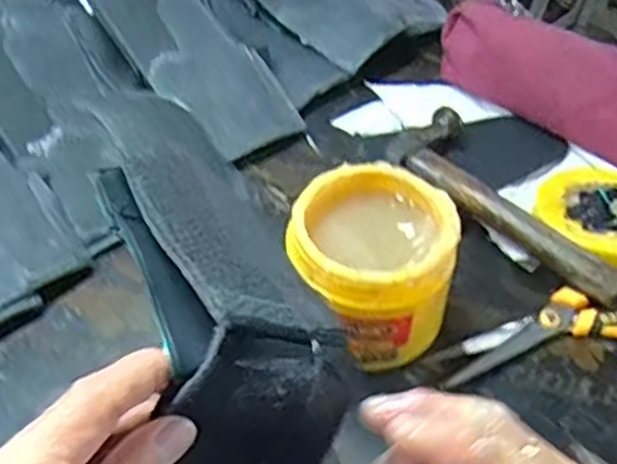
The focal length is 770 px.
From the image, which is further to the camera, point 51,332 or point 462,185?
point 462,185

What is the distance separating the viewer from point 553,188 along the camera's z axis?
53.9cm

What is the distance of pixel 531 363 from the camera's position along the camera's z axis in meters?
0.464

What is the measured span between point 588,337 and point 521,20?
0.255 meters

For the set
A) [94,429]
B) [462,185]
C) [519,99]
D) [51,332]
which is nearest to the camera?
[94,429]

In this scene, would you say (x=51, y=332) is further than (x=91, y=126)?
No

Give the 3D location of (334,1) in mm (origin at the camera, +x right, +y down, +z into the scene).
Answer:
(22, -197, 657)

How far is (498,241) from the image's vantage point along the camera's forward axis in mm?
519

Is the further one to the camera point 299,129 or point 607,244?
point 299,129

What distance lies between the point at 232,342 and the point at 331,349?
5.4cm

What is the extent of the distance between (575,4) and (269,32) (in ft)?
5.451

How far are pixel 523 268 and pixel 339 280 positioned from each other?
166 mm

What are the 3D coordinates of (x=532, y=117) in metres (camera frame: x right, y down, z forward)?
(0.173, -0.088, 0.592)

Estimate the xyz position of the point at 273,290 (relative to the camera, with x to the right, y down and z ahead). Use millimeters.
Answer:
(-14, 22, 294)

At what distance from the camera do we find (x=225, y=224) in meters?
0.318

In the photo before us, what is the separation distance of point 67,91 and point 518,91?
334 mm

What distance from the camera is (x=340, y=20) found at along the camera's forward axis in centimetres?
64.9

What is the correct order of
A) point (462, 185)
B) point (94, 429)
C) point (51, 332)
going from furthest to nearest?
1. point (462, 185)
2. point (51, 332)
3. point (94, 429)

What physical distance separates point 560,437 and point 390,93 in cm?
30.2

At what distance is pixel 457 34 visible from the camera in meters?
0.610

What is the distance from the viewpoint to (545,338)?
477mm

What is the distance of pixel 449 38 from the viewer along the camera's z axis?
24.42 inches

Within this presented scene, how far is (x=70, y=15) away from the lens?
22.83 inches
